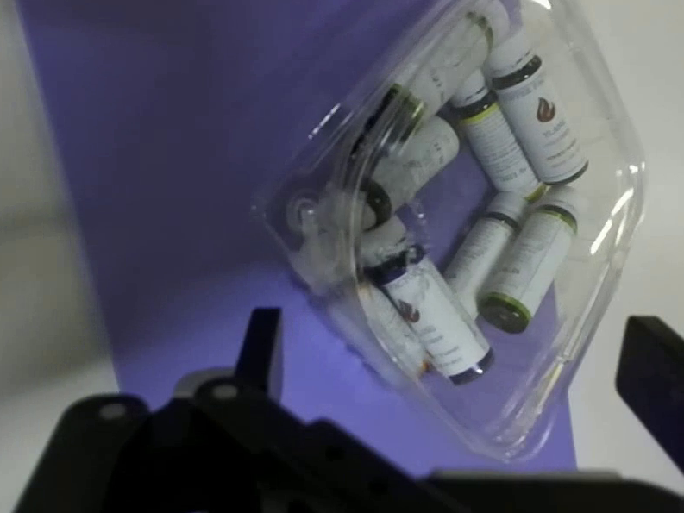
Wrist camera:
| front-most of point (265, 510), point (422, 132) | point (265, 510) |
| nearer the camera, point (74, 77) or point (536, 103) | point (74, 77) |
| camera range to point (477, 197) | 33.3 cm |
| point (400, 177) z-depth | 26.4 cm |
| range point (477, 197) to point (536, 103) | 6.1 cm |
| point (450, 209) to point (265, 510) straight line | 24.2 cm |
